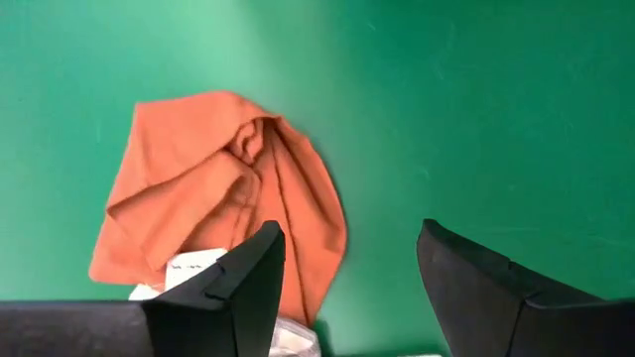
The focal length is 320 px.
Relative to the gripper, the orange towel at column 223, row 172 is on the left.
The fingertips would draw level with the orange towel after a forward move of 12.9 centimeters.
